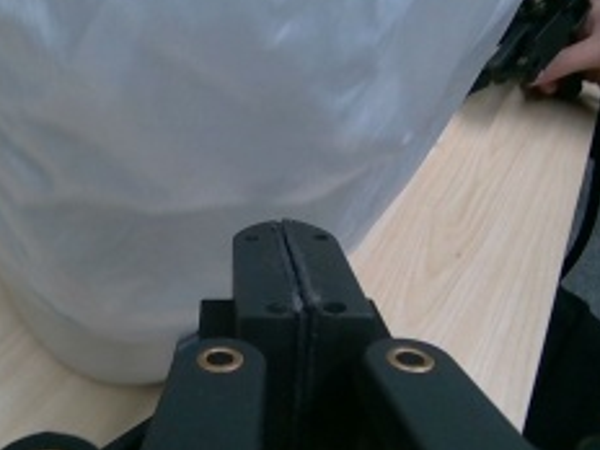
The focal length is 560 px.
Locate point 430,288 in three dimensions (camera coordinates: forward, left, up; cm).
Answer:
(33.7, -7.4, -3.7)

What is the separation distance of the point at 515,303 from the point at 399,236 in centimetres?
7.7

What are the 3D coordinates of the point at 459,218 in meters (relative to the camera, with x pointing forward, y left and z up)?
(0.390, -0.104, 0.004)

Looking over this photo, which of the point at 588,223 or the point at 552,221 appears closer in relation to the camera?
the point at 552,221

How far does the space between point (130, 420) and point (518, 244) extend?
0.891 ft

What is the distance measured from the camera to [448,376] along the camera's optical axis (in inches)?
2.80

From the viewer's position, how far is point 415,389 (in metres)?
0.07

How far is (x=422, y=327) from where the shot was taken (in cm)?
31.6

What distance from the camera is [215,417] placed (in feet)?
0.20

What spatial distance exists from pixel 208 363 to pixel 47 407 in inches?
7.63

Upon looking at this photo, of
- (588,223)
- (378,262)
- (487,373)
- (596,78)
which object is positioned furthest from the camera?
(588,223)

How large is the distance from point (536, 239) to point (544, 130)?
149 millimetres

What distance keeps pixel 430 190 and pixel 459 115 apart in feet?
0.37

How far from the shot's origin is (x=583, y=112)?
1.777 feet

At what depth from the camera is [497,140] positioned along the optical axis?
471 millimetres

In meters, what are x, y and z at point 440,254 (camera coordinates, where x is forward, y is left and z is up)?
(0.359, -0.085, -0.018)

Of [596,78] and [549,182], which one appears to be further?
[596,78]

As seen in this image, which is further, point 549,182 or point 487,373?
point 549,182

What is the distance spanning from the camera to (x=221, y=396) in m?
0.06

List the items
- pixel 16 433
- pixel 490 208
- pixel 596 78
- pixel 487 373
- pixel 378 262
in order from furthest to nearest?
1. pixel 596 78
2. pixel 490 208
3. pixel 378 262
4. pixel 487 373
5. pixel 16 433

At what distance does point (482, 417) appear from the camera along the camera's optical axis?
6.4cm

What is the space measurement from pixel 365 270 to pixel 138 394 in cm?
15.2

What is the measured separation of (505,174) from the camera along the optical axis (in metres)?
0.44
